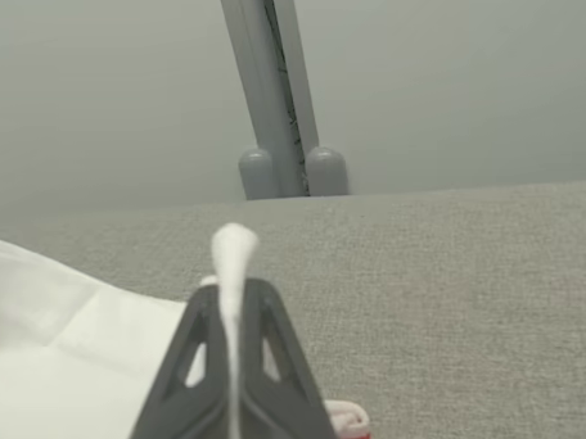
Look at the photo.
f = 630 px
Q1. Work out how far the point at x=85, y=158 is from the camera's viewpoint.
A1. 72.4 cm.

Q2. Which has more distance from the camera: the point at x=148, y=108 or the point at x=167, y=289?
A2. The point at x=148, y=108.

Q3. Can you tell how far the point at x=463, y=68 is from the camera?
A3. 57.5 cm.

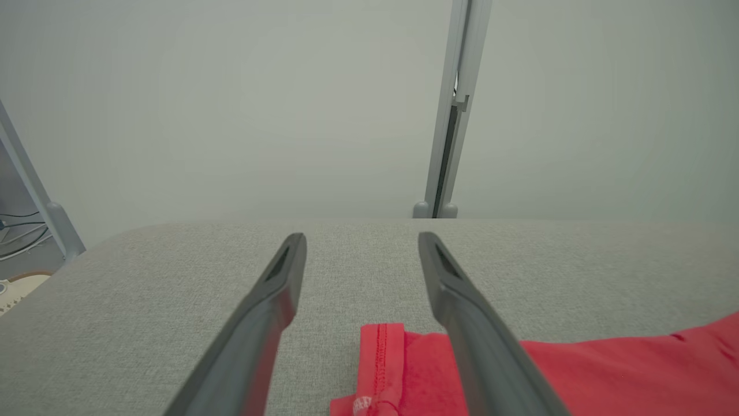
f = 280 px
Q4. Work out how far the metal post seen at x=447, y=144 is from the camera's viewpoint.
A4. 69.2 cm.

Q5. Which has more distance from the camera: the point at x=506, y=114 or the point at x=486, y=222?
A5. The point at x=506, y=114.

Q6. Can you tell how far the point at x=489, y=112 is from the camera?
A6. 63.6 cm.

